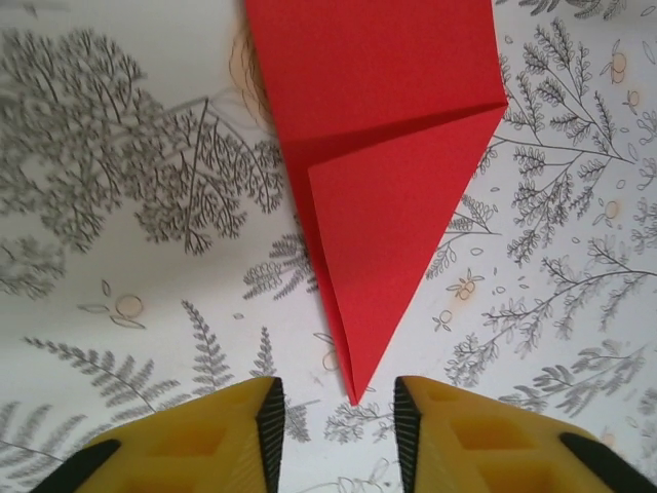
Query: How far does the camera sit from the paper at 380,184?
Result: I'd say 5.7 in.
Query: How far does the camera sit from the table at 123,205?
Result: I'd say 4.6 in.
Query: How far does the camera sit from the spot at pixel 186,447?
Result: I'd say 2.8 in.
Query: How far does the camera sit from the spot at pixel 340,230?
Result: I'd say 5.6 in.
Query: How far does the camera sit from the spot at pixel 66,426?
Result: I'd say 4.7 in.
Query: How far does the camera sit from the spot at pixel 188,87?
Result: I'd say 4.7 in.
